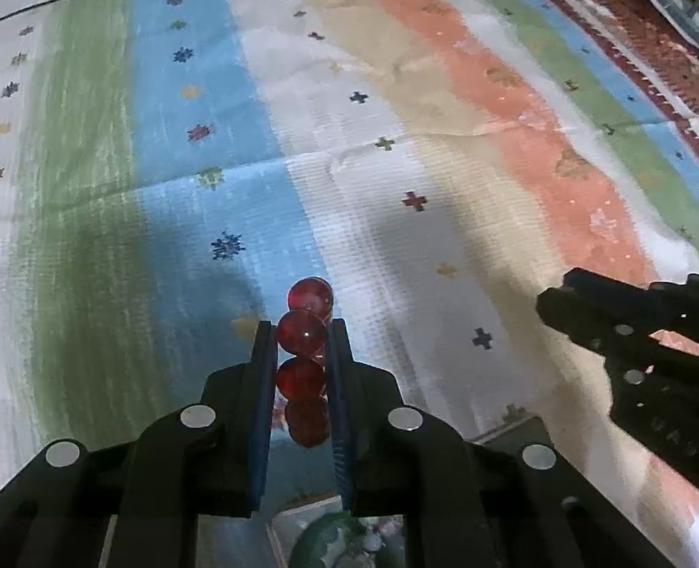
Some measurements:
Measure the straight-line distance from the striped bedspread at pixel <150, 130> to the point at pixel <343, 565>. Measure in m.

0.348 m

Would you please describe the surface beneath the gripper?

It is a fabric with broad stripes in several colours and small scattered motifs.

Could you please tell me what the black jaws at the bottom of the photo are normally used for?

They are normally used for gripping and picking up objects.

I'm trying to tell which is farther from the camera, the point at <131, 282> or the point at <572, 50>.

The point at <572, 50>

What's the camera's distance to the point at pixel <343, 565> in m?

0.204 m

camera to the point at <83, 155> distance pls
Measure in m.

0.299 m

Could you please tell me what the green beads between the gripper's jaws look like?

The beads between the jaws are actually red rather than green, and they look round and shiny.

